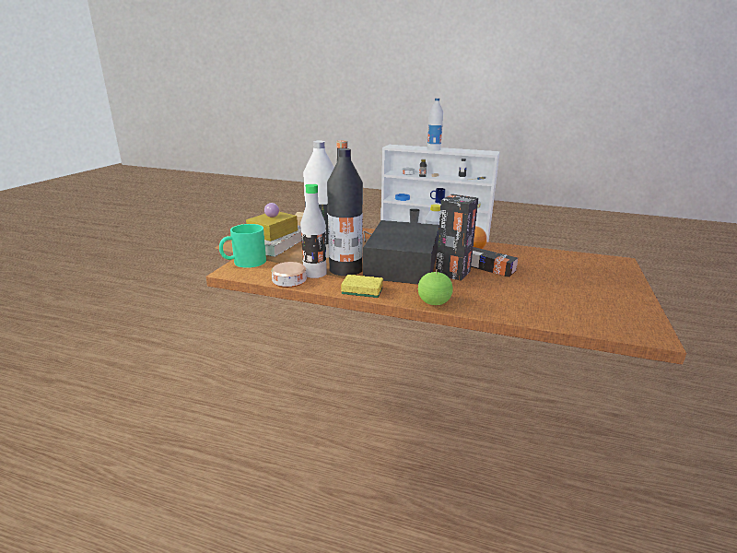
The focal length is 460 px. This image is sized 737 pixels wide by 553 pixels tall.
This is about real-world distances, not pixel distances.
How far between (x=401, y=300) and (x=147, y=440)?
3.772 ft

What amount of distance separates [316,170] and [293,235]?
0.246 metres

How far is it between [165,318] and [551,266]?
1955mm

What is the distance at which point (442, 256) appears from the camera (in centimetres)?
116.7

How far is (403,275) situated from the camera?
1141 mm

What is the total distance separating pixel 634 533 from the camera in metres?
1.321

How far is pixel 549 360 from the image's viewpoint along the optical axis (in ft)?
6.871

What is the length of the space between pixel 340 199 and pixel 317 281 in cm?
21.2

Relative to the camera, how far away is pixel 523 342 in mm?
2232

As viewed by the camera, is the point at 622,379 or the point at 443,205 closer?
the point at 443,205

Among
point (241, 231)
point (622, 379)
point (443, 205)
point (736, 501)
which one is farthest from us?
point (622, 379)

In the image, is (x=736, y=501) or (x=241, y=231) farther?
(x=736, y=501)

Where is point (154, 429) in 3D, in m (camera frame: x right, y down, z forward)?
(-0.778, 0.557, 1.675)

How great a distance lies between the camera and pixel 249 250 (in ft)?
3.964

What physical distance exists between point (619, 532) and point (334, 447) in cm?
89.5

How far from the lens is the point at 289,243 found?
1361 mm

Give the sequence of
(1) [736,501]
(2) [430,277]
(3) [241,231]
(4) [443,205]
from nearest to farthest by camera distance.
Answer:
(2) [430,277] < (4) [443,205] < (3) [241,231] < (1) [736,501]

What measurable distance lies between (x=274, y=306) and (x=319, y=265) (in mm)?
1444

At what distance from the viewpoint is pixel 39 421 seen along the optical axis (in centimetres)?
170.8

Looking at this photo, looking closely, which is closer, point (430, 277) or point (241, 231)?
point (430, 277)

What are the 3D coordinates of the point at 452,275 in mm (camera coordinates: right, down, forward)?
(214, -4, 1171)

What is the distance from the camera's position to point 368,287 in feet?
3.507

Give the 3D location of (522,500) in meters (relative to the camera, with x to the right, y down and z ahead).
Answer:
(0.475, 0.688, 1.419)
